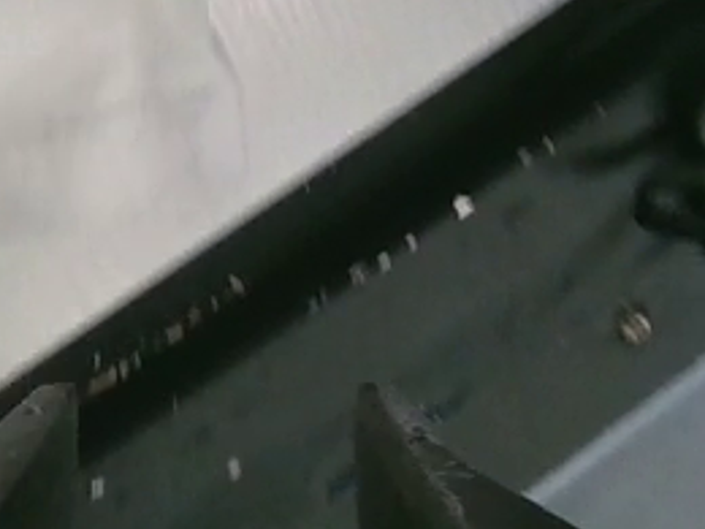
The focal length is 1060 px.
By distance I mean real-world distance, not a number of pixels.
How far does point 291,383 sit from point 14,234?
0.090 metres

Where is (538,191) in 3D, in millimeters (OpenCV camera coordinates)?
(48, -19, 283)

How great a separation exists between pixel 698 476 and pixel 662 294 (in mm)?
102

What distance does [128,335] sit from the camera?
0.242 meters

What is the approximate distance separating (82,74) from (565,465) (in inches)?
8.50

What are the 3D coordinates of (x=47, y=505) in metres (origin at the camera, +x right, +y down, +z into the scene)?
(-0.035, 0.027, 0.116)

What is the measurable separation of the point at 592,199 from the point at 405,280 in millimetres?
58

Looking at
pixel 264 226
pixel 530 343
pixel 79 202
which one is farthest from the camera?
pixel 530 343

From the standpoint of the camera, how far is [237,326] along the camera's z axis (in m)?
0.257

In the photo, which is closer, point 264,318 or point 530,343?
point 264,318

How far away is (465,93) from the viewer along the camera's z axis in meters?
0.257

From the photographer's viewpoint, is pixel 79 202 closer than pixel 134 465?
Yes

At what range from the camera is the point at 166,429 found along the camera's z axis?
0.853ft

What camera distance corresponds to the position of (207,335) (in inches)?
9.99

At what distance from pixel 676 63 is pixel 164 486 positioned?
171mm

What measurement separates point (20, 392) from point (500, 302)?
13.2 centimetres

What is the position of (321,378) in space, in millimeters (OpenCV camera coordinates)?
(-9, 29, 277)

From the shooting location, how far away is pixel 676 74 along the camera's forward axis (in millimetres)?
285

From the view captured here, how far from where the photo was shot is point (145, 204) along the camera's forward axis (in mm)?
224

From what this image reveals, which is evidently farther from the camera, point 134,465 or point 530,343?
point 530,343

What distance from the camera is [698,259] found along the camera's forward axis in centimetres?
32.8

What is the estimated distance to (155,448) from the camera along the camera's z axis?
26.1 centimetres

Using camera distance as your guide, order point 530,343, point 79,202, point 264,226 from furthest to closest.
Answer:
point 530,343 → point 264,226 → point 79,202
